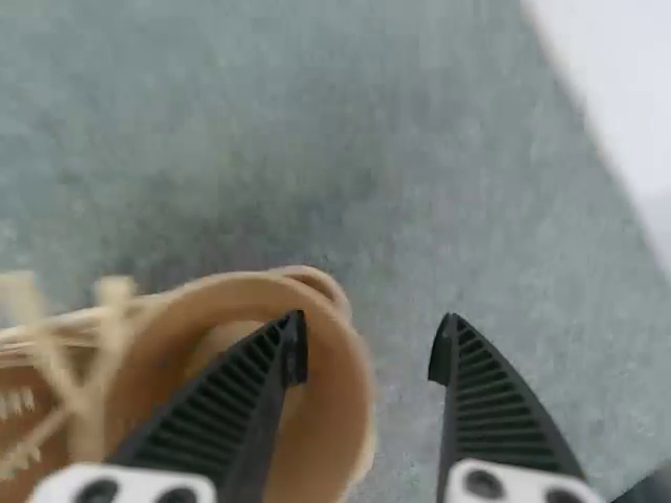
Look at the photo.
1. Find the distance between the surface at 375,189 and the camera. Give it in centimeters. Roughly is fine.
34
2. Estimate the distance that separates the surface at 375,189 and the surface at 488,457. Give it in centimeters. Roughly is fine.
26
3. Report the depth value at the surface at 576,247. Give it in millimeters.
369
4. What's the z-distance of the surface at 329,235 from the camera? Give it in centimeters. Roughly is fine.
32
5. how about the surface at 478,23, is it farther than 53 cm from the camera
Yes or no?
No
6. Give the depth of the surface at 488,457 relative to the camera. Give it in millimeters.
82
